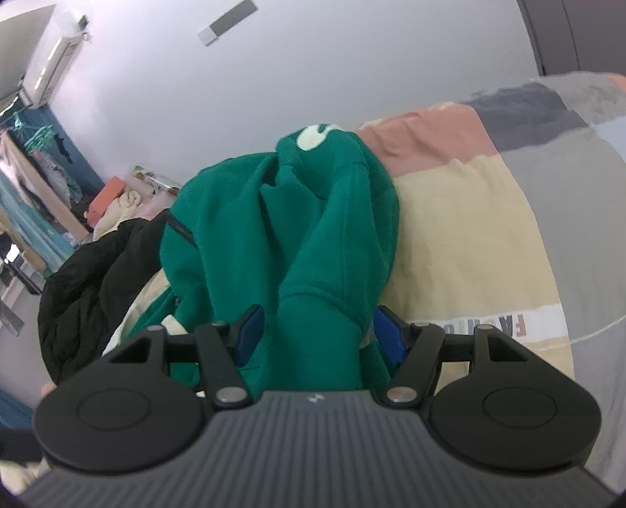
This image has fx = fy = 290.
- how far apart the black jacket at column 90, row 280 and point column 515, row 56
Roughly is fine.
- 2.06 m
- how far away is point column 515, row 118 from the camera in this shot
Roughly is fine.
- 0.31 m
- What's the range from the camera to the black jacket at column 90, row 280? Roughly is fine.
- 0.67 m
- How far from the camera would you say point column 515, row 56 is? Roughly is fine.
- 1.00 m
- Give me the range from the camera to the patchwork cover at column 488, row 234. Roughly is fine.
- 0.25 m
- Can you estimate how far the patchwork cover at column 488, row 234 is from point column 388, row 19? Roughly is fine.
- 1.32 m
